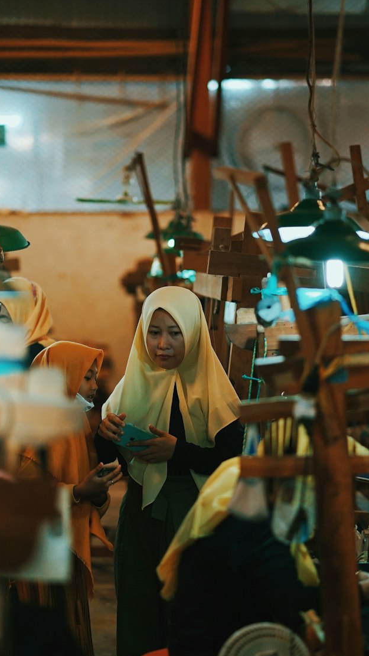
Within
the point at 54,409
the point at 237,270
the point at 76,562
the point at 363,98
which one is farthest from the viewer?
the point at 363,98

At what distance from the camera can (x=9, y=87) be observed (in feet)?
34.8

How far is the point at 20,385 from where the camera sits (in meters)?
2.14

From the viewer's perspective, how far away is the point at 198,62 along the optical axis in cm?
985

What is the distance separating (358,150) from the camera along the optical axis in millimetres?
4892

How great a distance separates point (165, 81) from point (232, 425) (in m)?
7.54

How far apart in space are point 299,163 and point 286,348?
8306mm

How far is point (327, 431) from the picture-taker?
7.64ft

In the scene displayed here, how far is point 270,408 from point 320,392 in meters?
0.14

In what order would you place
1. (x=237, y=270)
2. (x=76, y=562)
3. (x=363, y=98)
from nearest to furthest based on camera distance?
1. (x=76, y=562)
2. (x=237, y=270)
3. (x=363, y=98)

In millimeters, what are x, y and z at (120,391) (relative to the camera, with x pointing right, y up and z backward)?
(-267, -262, -3958)

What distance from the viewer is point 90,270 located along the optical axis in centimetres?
1105

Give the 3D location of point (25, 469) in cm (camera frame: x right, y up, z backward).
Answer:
(-61, -55, -367)

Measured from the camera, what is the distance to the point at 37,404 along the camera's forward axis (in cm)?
206

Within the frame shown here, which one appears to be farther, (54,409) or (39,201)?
(39,201)

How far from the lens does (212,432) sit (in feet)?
12.5

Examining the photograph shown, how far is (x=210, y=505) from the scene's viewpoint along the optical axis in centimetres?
258

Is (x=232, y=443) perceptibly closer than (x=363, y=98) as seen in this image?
Yes

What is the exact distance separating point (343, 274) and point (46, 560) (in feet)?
7.46

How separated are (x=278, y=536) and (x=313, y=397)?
1.17 feet

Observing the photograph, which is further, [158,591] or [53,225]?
[53,225]

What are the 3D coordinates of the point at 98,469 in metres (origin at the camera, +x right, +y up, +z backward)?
(-0.32, -0.53, -3.60)

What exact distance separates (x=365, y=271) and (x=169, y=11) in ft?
22.8
